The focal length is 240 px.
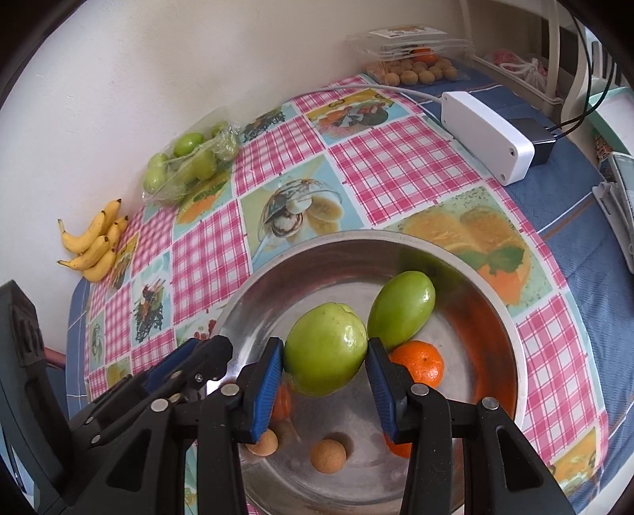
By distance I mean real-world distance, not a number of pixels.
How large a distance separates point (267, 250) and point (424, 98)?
29.4cm

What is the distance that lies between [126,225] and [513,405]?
676mm

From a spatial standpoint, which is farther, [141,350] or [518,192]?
[141,350]

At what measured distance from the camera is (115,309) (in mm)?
326

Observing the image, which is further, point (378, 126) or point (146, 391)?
point (378, 126)

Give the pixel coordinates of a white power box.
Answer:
(486, 137)

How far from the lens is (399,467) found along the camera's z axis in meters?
0.131

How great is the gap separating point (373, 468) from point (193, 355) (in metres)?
0.149

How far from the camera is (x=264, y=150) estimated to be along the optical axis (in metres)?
0.306

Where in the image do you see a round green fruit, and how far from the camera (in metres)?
(325, 349), 0.103 metres

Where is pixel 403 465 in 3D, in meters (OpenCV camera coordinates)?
(0.059, 0.134, 0.130)

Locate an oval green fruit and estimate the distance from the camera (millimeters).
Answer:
(400, 309), 144 millimeters

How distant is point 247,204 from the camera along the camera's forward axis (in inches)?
10.70

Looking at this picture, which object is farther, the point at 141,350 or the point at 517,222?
the point at 141,350

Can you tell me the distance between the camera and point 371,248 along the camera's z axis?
17.1 centimetres

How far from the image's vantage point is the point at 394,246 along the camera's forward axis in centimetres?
16.2

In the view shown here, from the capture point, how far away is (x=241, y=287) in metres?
0.190

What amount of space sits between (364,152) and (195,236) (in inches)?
9.27

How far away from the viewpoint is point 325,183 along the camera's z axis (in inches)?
9.50

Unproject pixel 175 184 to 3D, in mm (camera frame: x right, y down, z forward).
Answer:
(-220, -144, 300)
